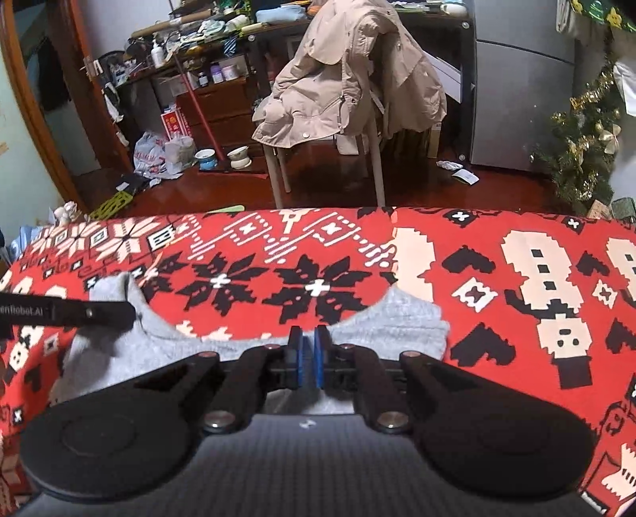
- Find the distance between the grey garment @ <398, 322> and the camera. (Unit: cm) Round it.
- 14 cm from the camera.
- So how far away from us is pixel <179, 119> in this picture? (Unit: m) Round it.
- Depth: 1.60 m.
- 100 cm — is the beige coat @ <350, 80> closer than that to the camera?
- yes
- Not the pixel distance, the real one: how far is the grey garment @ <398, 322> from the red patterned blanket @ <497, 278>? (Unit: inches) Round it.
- approx 4 in
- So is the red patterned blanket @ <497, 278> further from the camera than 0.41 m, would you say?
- no
